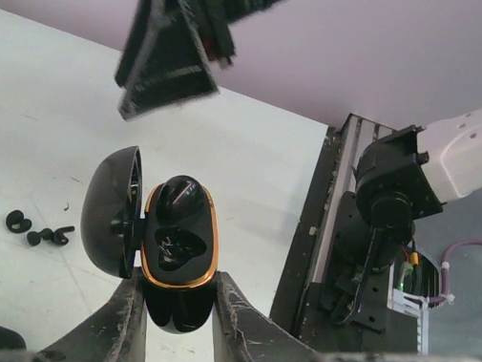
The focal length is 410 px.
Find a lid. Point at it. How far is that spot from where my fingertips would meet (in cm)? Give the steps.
Where the fingertips would meet: at (184, 279), depth ≈ 14.9 cm
Lid: at (113, 201), depth ≈ 11.2 cm
Forward = object depth − fingertip depth = 11.2 − 14.9 = -3.7 cm
Right of the fingertips ≈ -1.9 cm
Down from the fingertips ≈ -2.6 cm
Total distance = √(forward² + right² + down²) = √((-3.7)² + (-1.9)² + (-2.6)²) = 4.9 cm
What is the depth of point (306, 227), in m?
0.513
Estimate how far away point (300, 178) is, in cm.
56.8
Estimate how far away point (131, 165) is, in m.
0.122
